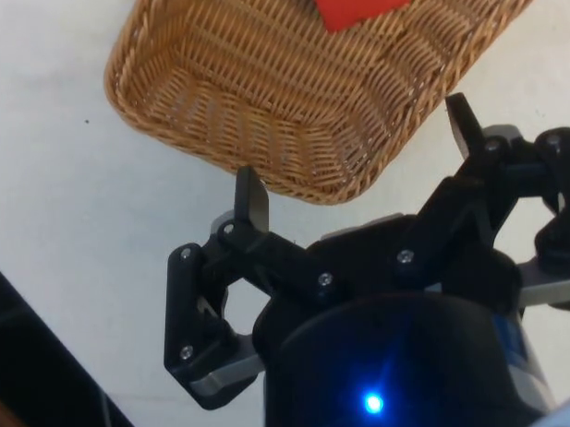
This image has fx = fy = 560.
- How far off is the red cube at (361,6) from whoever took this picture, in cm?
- 31.4 cm
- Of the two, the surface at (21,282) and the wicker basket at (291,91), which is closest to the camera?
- The wicker basket at (291,91)
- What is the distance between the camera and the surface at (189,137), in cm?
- 37.7 cm
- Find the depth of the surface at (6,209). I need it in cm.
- 50.8 cm
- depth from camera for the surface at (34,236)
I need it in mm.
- 528 mm
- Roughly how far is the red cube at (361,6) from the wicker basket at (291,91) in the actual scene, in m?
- 0.102 m
